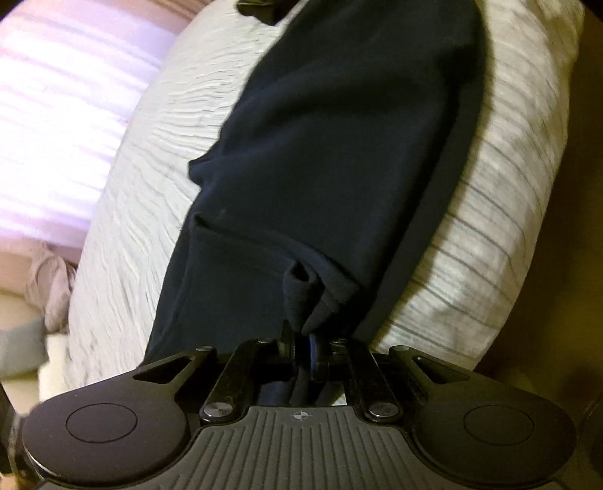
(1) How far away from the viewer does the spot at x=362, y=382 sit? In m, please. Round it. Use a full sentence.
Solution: Looking through the camera, the spot at x=362, y=382 is about 0.07 m away.
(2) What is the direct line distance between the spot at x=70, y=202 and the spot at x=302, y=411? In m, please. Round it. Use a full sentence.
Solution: The real-world distance between the spot at x=70, y=202 and the spot at x=302, y=411 is approximately 2.05 m.
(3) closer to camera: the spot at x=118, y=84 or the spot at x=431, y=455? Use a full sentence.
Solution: Weighing the spot at x=118, y=84 against the spot at x=431, y=455 for camera distance, the nearer is the spot at x=431, y=455.
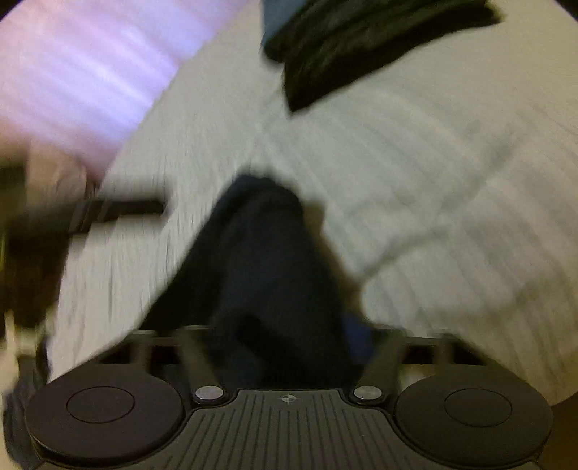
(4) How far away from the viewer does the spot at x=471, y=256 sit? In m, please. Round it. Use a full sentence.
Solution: Looking through the camera, the spot at x=471, y=256 is about 0.13 m away.
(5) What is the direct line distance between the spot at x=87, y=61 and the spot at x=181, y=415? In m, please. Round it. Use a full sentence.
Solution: The real-world distance between the spot at x=87, y=61 and the spot at x=181, y=415 is approximately 2.02 m.
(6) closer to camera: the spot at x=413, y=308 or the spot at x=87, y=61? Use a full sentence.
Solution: Weighing the spot at x=413, y=308 against the spot at x=87, y=61 for camera distance, the nearer is the spot at x=413, y=308.
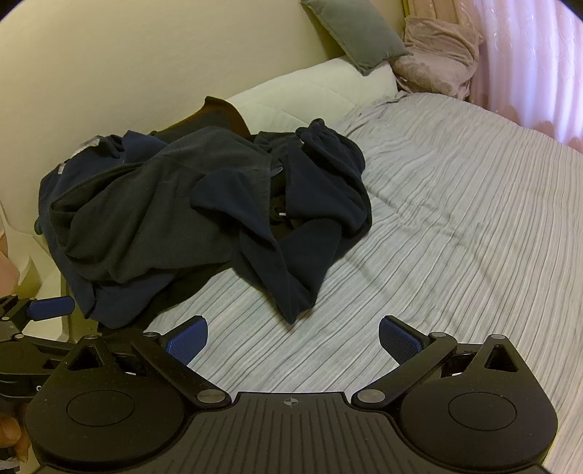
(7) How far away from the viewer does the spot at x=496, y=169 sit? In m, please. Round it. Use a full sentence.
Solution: Looking through the camera, the spot at x=496, y=169 is about 0.54 m away.
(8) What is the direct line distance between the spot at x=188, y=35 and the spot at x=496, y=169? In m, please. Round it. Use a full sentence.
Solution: The real-world distance between the spot at x=188, y=35 and the spot at x=496, y=169 is approximately 1.00 m.
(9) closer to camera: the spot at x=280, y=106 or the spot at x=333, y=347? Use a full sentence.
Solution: Weighing the spot at x=280, y=106 against the spot at x=333, y=347 for camera distance, the nearer is the spot at x=333, y=347.
